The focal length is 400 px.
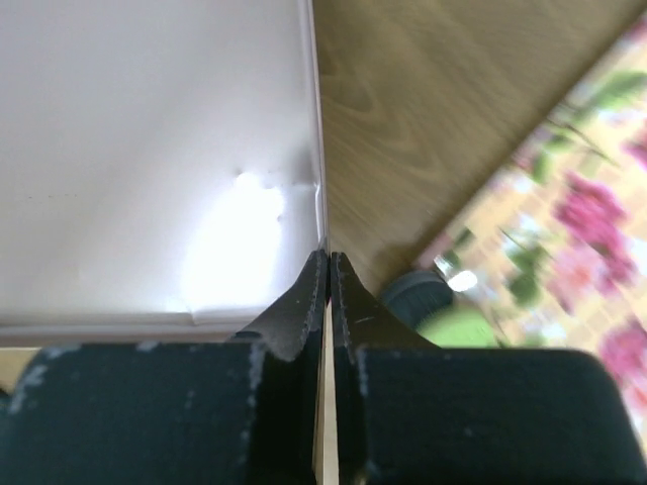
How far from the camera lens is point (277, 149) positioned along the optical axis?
0.175 meters

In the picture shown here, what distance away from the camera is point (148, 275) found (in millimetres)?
189

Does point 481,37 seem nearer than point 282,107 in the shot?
No

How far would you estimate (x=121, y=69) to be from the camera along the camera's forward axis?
0.554ft

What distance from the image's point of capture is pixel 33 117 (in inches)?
6.79

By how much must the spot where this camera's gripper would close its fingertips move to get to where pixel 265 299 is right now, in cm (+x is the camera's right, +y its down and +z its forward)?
(-2.9, 1.0, 4.3)

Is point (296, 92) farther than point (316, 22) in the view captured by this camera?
No

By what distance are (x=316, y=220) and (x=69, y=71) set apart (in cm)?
12.5

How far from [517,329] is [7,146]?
269 millimetres

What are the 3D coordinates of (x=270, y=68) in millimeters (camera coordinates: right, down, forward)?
(-24, -75, 167)

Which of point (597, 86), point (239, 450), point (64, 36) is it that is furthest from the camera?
point (597, 86)

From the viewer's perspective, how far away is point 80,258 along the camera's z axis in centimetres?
18.8

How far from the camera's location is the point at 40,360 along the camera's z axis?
0.035 meters

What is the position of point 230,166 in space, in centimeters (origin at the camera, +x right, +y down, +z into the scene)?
(-4.3, -3.5, 17.7)

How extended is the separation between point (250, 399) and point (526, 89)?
22.2cm

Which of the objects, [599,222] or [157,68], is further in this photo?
[599,222]

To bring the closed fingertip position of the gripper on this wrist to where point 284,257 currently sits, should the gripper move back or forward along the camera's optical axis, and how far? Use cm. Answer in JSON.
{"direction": "forward", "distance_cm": 3.8}

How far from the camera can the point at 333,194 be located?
215 millimetres

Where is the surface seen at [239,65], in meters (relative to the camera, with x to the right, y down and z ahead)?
(-0.038, -0.076, 0.167)

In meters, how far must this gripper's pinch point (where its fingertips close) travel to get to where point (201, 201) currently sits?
0.074

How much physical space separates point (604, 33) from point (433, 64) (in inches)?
3.34

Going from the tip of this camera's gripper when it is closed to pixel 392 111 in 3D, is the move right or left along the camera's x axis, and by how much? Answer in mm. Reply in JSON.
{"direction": "right", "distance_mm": 35}

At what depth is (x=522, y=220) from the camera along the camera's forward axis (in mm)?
210

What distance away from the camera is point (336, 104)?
20.7 cm

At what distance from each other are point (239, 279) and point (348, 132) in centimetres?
9.5

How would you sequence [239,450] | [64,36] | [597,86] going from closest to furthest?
[239,450], [64,36], [597,86]

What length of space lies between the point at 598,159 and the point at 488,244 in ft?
0.231
